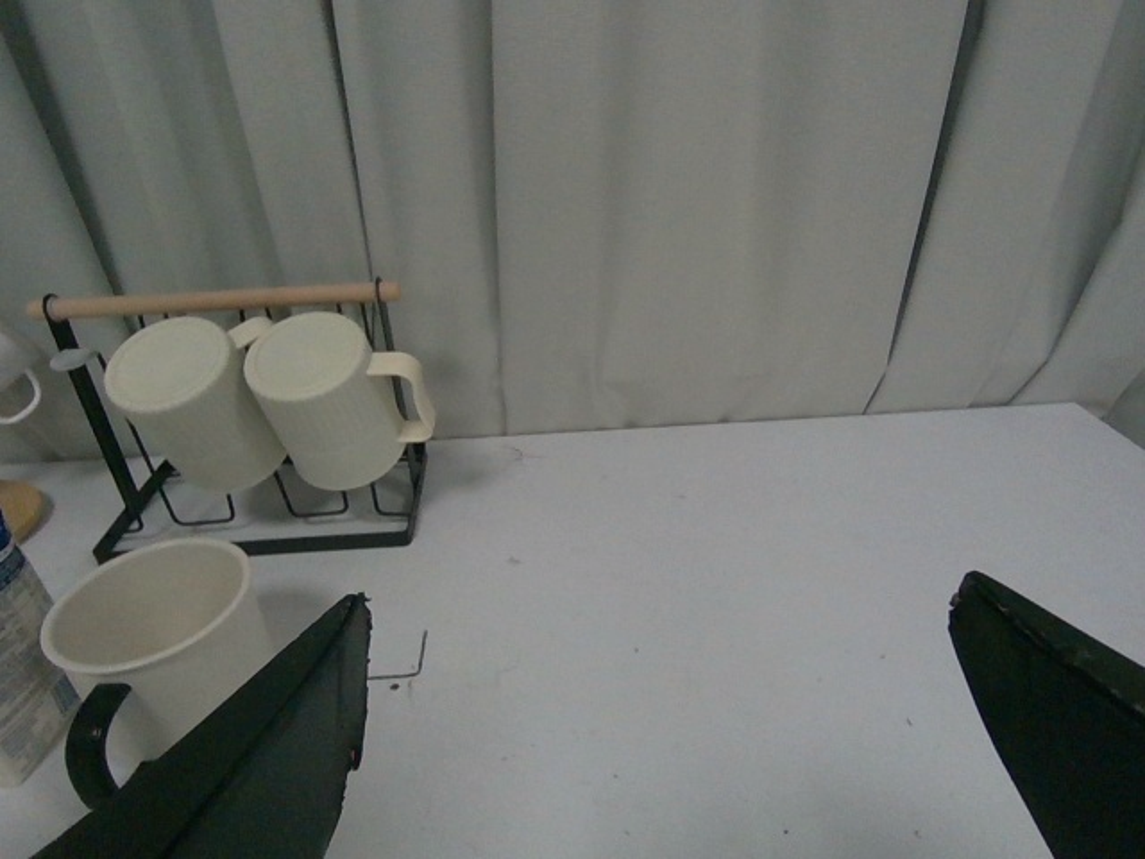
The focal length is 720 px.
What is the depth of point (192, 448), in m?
0.44
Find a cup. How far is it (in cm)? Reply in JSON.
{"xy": [324, 389], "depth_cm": 41.9}
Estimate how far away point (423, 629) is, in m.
0.45
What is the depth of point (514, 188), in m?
0.49
